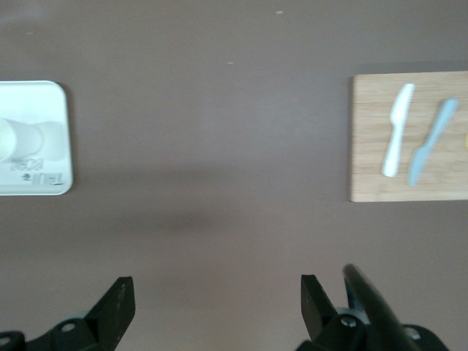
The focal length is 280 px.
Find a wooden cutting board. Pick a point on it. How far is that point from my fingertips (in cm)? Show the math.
Where the fingertips would meet: pixel (217, 279), depth ≈ 16.4 cm
Wooden cutting board: pixel (442, 180), depth ≈ 53.5 cm
Forward = object depth - fingertip depth = 53.5 - 16.4 = 37.1 cm
Right of the fingertips ≈ 40.6 cm
Down from the fingertips ≈ -5.2 cm
Total distance = √(forward² + right² + down²) = √(37.1² + 40.6² + (-5.2)²) = 55.2 cm
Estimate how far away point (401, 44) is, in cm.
51.9
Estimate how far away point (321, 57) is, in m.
0.525
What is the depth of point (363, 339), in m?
0.097
